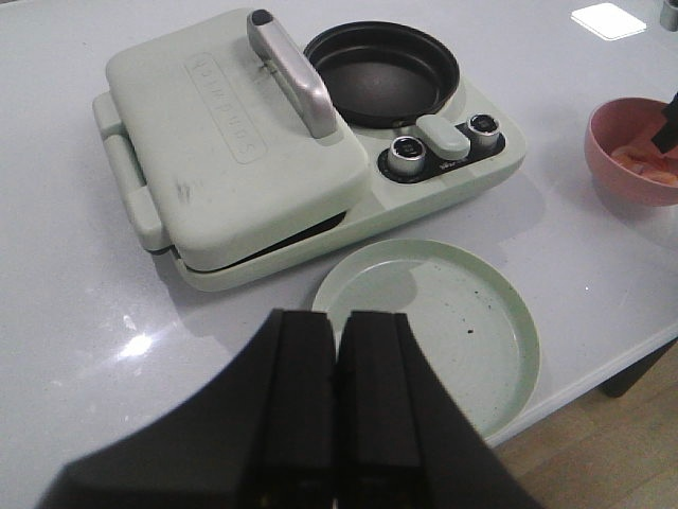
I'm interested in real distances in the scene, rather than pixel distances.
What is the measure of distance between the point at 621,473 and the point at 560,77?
2.713ft

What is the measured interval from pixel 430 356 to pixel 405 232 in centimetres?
13.0

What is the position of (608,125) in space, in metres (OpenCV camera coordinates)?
(0.291, -0.114, 0.568)

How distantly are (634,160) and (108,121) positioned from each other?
20.98 inches

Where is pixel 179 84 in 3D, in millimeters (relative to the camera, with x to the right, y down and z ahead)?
(-142, -130, 464)

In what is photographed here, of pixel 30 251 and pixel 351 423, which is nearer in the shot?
pixel 351 423

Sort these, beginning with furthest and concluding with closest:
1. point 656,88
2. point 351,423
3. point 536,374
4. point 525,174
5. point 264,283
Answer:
point 656,88
point 525,174
point 264,283
point 536,374
point 351,423

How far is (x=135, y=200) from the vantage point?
1.343 feet

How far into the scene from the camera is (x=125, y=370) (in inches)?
16.20

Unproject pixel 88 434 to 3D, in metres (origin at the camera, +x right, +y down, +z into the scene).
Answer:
(-0.183, 0.148, 0.381)

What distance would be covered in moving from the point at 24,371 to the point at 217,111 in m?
0.255

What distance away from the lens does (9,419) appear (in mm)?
385

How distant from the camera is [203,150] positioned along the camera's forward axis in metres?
0.419

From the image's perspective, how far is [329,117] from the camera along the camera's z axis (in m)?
0.408

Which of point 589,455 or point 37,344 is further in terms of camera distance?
point 589,455

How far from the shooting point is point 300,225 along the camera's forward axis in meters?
0.405

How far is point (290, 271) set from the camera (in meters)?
0.474

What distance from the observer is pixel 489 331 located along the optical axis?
441 millimetres

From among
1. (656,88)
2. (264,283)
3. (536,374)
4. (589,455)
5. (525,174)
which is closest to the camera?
(536,374)

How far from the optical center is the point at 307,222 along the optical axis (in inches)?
16.01

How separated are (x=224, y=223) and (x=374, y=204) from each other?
0.137 meters

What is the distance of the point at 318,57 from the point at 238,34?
10.8 cm

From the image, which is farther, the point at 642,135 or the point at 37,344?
the point at 642,135
